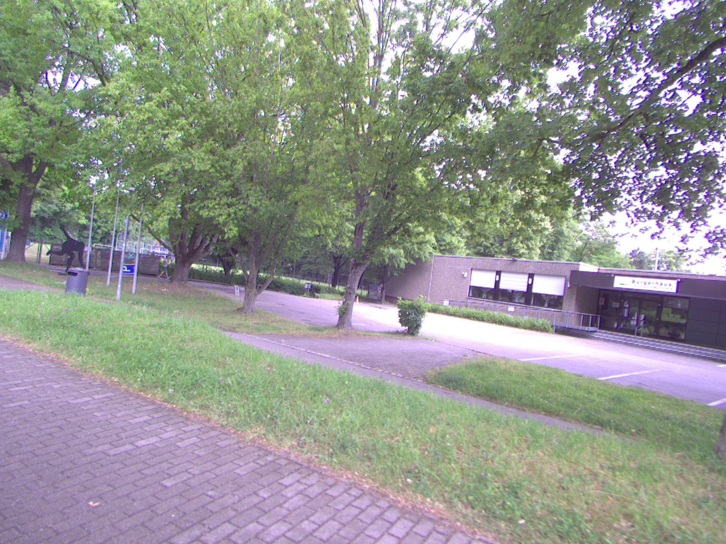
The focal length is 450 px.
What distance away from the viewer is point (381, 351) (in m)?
13.0

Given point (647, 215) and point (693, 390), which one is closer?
point (647, 215)

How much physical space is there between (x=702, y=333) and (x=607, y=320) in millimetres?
6153

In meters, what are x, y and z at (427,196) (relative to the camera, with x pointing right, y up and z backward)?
(1.65, 1.86, -11.59)

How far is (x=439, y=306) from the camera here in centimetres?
3389

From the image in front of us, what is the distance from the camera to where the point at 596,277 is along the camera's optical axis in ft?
87.0

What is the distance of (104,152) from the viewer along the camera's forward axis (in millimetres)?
16349

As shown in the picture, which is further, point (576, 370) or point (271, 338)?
point (576, 370)

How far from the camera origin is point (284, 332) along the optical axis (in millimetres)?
13922

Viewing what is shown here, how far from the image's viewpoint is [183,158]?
13479 millimetres

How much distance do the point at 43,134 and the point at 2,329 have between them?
12.1m

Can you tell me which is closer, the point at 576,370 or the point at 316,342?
the point at 316,342

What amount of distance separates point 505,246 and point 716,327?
3654 centimetres

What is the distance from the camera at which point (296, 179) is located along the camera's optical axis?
1742 centimetres

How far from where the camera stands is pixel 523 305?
30.7 m

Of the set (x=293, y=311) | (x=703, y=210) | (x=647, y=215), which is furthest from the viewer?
(x=293, y=311)

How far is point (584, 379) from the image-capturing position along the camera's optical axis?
1250 centimetres

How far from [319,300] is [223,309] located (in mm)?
14467

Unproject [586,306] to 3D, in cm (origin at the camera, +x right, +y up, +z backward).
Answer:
(1429, -212, -2887)

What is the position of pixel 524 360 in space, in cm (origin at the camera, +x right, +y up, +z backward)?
(539, -287, -1501)

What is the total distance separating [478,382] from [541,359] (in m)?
6.75

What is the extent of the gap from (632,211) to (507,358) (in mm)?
5992

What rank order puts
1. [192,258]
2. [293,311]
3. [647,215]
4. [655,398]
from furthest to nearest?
1. [192,258]
2. [293,311]
3. [655,398]
4. [647,215]
